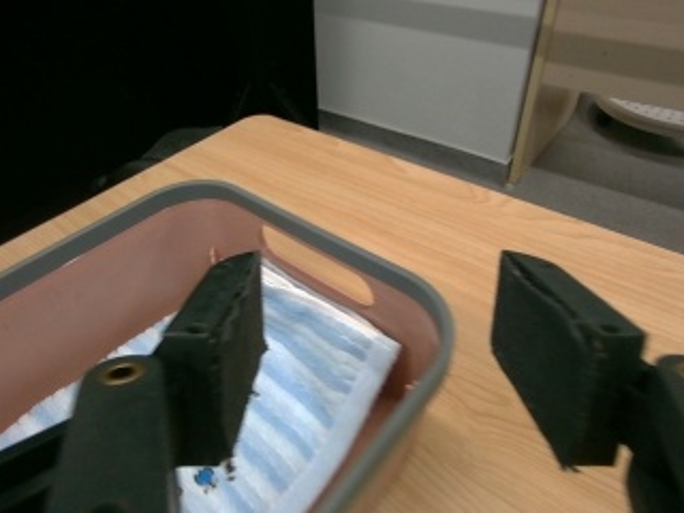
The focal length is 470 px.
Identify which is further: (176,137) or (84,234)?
(176,137)

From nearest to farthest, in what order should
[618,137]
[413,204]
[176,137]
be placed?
[413,204], [176,137], [618,137]

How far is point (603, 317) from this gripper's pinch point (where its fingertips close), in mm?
51

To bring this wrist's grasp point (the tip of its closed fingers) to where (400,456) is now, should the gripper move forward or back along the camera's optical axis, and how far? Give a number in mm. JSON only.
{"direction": "forward", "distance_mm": 84}

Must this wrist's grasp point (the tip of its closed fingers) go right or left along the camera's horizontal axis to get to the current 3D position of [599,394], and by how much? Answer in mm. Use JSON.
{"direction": "right", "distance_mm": 30}

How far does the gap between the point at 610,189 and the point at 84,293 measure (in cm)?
146.7

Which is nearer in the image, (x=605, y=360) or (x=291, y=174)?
(x=605, y=360)

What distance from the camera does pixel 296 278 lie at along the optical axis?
10.44 inches

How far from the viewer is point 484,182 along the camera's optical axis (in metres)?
1.41

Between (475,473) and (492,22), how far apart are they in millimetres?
1225

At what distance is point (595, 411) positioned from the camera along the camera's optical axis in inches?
2.81

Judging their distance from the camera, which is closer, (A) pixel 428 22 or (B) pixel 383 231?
(B) pixel 383 231

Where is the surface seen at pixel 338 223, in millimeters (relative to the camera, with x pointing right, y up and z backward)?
(-3, 27, -383)

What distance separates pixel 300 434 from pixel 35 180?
1.31 metres

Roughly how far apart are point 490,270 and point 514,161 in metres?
1.15

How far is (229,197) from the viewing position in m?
0.27

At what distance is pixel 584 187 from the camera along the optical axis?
4.523ft

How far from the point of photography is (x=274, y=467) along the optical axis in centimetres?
21.8

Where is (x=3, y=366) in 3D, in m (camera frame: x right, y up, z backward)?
(-0.173, -0.056, -0.235)

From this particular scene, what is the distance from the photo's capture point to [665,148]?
1511mm

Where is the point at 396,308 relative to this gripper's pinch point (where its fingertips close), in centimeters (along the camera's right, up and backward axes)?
(1.7, -1.8, -10.5)

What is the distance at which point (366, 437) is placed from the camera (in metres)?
0.24

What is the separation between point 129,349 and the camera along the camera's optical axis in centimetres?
28.5

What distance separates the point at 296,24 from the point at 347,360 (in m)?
1.22

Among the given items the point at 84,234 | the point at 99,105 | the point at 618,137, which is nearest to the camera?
the point at 84,234

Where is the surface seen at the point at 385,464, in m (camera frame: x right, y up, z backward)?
(0.015, -0.073, -0.161)

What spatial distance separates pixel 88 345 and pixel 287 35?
1.19 metres
